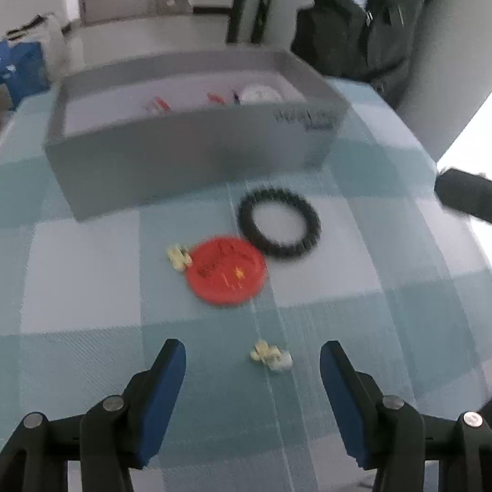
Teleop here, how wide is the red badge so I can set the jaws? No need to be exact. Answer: 42 mm.
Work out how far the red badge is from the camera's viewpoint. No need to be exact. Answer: 149 mm.
